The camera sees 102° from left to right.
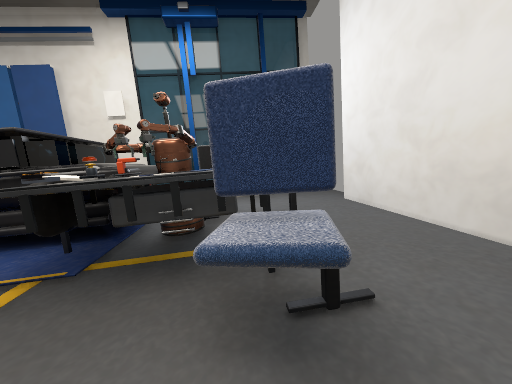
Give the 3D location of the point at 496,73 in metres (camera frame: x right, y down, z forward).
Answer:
(1.810, -0.892, 1.566)

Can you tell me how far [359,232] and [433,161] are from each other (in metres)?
1.041

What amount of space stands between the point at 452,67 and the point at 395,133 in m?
0.796

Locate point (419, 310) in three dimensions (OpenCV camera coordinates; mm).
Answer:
(808, 586, 1029)

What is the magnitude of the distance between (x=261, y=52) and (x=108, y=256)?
4.714 meters

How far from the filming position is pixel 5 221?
2.284m

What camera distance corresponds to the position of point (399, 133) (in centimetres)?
248.7

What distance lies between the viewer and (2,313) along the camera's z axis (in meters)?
1.283

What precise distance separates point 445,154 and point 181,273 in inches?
102.58

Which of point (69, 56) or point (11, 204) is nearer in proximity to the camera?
point (11, 204)

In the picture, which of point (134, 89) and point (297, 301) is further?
point (134, 89)

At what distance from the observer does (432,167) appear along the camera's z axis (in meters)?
2.129

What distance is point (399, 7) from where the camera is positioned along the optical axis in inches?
91.21

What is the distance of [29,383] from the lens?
0.825 meters

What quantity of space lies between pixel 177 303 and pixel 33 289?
121.4 cm

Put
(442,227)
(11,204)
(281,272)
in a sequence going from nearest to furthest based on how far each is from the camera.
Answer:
(281,272) < (442,227) < (11,204)

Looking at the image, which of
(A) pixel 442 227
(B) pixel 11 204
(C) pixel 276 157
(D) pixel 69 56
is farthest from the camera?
(D) pixel 69 56

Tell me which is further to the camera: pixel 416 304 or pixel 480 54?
pixel 480 54

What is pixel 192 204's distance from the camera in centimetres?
143.8

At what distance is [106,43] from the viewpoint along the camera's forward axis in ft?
13.956

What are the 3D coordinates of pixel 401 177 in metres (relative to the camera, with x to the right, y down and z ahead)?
(1.764, -0.176, 2.522)

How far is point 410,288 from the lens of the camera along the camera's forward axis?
1.197m

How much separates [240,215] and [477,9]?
8.114ft
